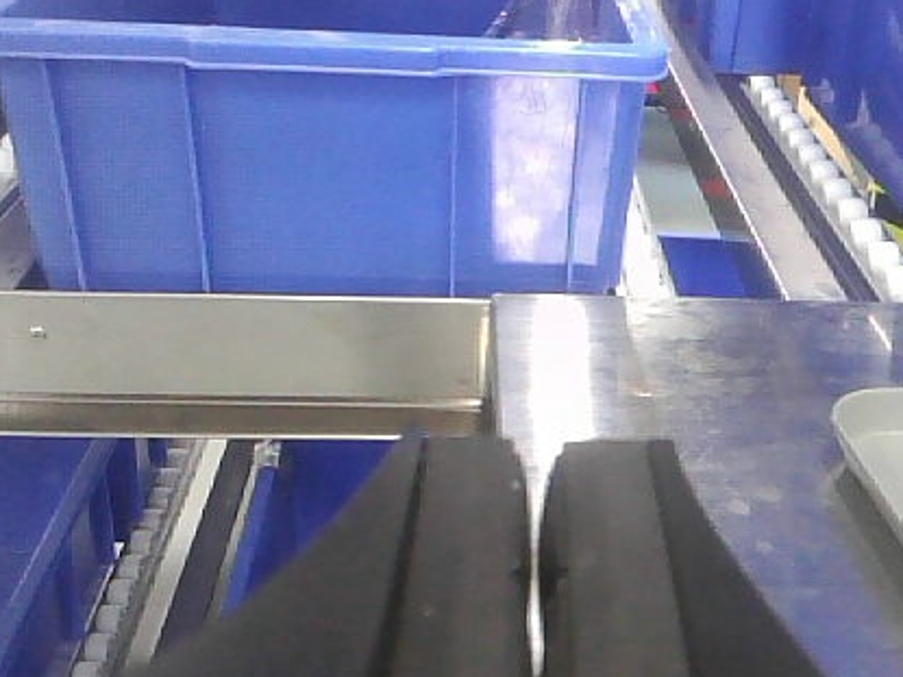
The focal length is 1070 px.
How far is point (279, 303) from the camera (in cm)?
59.4
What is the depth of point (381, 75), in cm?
53.2
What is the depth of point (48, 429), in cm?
63.4
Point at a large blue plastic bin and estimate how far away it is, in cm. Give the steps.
Location: (316, 175)
Opposite edges: (0, 76), (643, 88)
Size in the image = sqrt((643 - 0)**2 + (88 - 76)**2) = 643 px
Physical size ~ 32.0 cm
Distance = focal length * physical size / size in the image = 1070 * 32.0 / 643 = 53.3 cm
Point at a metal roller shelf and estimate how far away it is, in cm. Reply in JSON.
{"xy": [164, 353], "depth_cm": 60.9}
